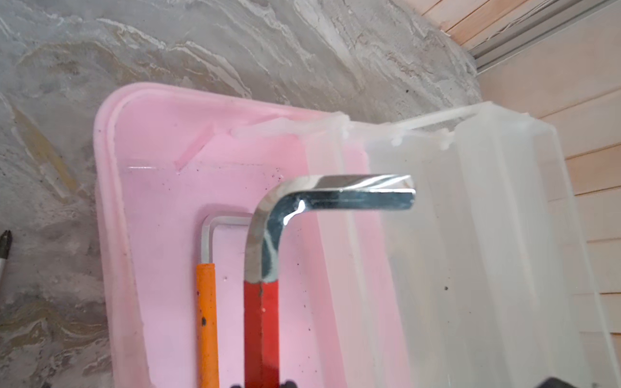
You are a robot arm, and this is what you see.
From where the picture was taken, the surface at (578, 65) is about 57.8cm away.
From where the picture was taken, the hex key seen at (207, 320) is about 18.0cm away.
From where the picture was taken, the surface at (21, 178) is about 14.2cm away.
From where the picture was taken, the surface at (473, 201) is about 19.6cm away.
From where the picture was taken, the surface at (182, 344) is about 17.1cm away.
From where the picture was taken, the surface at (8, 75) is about 14.9cm away.
